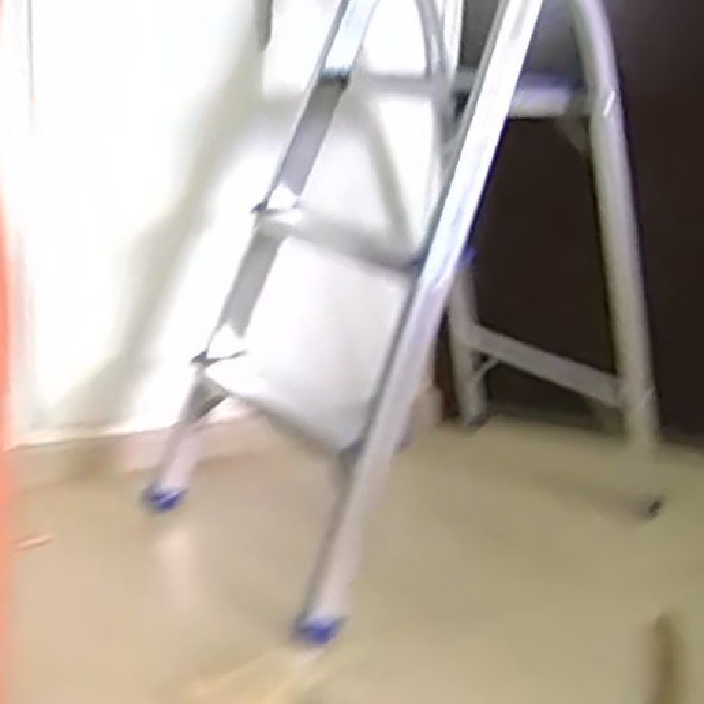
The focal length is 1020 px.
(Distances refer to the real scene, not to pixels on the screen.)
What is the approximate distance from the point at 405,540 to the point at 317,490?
167 mm

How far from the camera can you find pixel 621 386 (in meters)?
1.466

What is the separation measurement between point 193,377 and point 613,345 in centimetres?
60.3

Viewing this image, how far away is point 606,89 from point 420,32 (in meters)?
0.371

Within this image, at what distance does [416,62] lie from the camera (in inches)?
60.84

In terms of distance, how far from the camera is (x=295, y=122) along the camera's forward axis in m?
1.440

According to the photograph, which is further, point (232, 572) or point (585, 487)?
point (585, 487)

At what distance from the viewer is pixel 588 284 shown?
56.52 inches

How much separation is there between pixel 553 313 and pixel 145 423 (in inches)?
24.84

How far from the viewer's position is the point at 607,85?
1.260m

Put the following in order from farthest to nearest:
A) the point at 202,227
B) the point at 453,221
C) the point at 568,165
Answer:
1. the point at 202,227
2. the point at 568,165
3. the point at 453,221

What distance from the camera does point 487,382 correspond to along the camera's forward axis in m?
1.778

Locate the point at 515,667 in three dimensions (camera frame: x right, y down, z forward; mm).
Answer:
(204, 394, 1293)

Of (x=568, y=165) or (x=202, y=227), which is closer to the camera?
(x=568, y=165)

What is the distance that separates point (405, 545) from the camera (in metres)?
1.427

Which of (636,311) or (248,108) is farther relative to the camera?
(248,108)

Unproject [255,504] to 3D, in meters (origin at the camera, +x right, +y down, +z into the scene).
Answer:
(-0.143, 0.225, 1.524)

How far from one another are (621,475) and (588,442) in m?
0.097

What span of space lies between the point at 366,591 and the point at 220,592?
0.717ft

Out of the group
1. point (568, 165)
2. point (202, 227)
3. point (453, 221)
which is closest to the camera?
point (453, 221)

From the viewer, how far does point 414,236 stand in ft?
5.427

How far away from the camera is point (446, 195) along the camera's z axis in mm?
1192

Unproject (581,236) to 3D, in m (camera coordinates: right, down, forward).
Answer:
(0.317, -0.159, 1.402)
